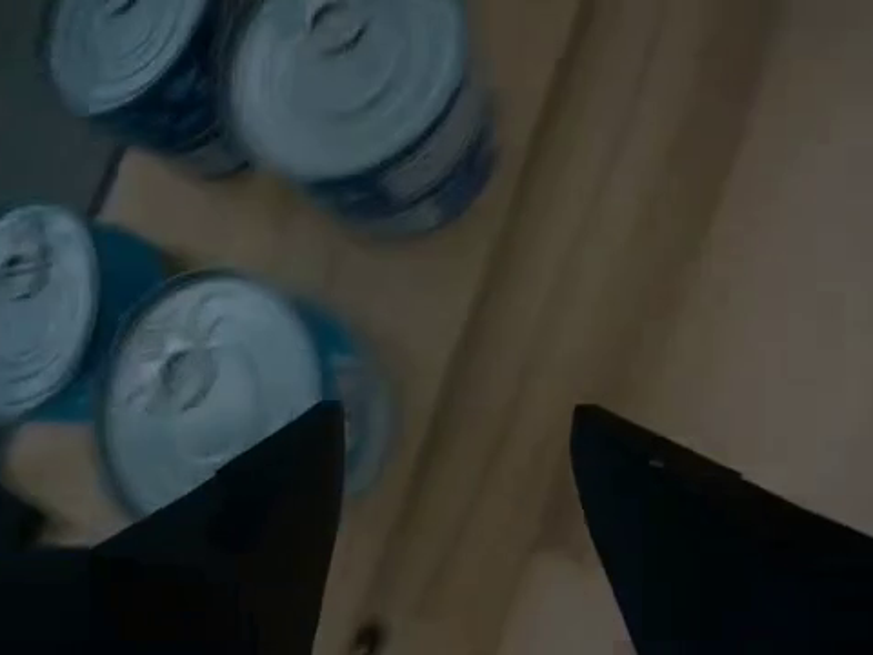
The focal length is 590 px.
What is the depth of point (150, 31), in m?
0.208
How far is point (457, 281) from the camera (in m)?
0.221
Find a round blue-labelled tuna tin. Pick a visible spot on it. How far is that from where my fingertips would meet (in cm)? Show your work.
Where the fingertips would meet: at (468, 435), depth ≈ 11.0 cm
Round blue-labelled tuna tin: at (359, 100), depth ≈ 17.4 cm
Ahead = object depth - fingertip depth = 17.4 - 11.0 = 6.4 cm
Right of the fingertips ≈ -2.6 cm
Down from the fingertips ≈ -8.8 cm
Straight-line distance = sqrt(ahead^2 + right^2 + down^2) = sqrt(6.4^2 + (-2.6)^2 + (-8.8)^2) = 11.2 cm
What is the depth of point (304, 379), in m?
0.169
